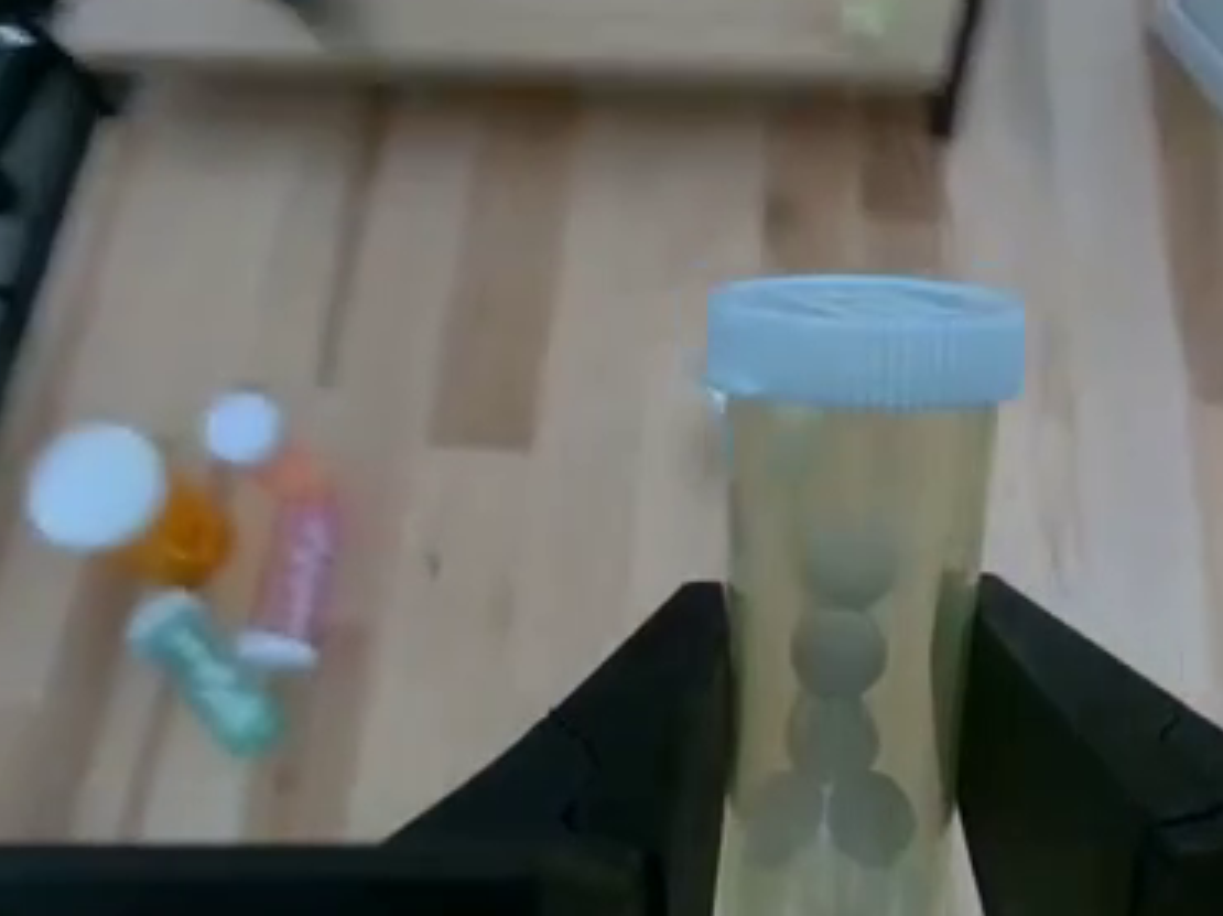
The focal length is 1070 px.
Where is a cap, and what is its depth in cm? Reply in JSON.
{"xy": [94, 494], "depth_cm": 36.6}
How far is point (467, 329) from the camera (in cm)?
46.1
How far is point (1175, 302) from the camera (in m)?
0.450
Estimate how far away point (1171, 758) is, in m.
0.067
